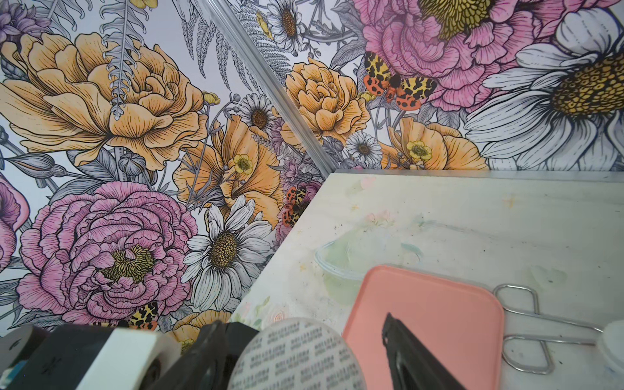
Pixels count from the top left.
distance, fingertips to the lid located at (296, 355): 11 mm.
